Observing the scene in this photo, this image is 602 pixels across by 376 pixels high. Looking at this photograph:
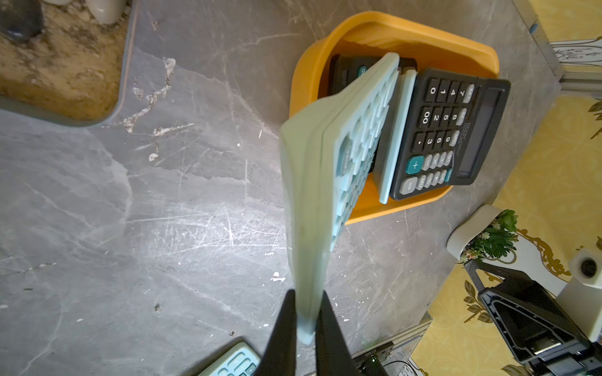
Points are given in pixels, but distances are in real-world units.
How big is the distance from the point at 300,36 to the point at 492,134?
24.9 centimetres

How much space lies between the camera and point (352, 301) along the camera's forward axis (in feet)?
1.384

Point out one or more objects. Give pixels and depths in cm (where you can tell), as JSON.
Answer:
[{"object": "storage box", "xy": [391, 29], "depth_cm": 15.3}, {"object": "pale blue calculator", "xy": [312, 195]}]

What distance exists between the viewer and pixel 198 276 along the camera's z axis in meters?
0.236

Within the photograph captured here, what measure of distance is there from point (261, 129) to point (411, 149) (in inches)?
5.64

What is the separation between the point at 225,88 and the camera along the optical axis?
176 mm

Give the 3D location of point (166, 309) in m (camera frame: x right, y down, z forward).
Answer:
(-0.152, 0.132, 0.233)

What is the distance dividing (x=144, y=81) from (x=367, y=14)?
16.0cm

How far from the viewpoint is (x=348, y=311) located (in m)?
0.429

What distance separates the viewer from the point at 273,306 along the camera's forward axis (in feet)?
1.034

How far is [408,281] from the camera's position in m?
0.512

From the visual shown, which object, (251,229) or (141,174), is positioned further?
(251,229)

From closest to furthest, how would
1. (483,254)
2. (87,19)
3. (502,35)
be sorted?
(87,19), (502,35), (483,254)

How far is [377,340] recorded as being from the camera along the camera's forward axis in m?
0.572

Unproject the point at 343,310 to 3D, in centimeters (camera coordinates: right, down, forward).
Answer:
(8.3, 24.0, 42.0)

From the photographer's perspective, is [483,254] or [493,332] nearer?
[483,254]

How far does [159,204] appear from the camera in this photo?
0.188 metres

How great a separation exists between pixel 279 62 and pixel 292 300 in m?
0.178
